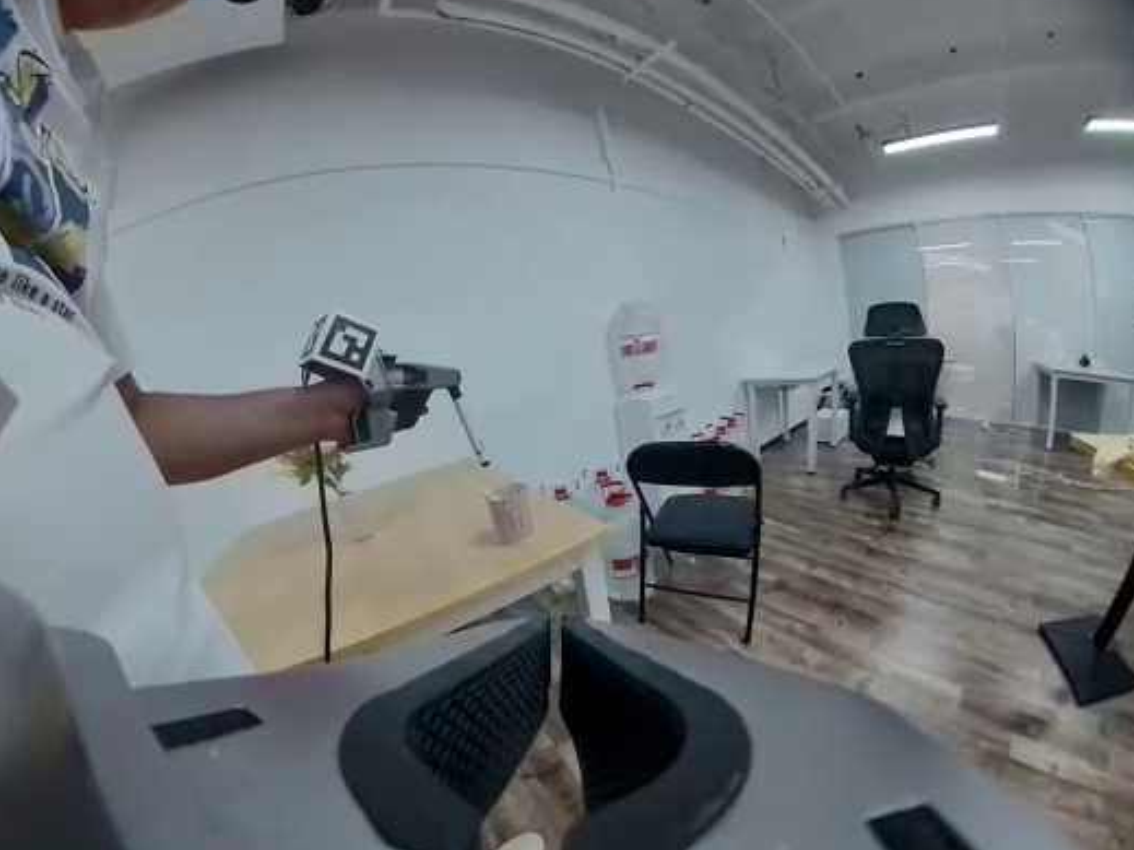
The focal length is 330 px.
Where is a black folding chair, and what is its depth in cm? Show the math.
Location: (706, 510)
Opposite edges: (641, 545), (762, 540)
Size in the image = sqrt((762 - 641)^2 + (545 - 540)^2) = 121 px
True size ≈ 43.9 cm
Depth = focal length * true size / size in the image = 330 * 43.9 / 121 = 119.7 cm
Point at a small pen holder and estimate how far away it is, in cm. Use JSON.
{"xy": [510, 516], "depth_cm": 61.7}
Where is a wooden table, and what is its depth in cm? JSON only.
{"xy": [403, 560], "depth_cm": 63.1}
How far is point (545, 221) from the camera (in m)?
1.499
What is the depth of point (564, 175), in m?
1.510
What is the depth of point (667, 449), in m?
0.999
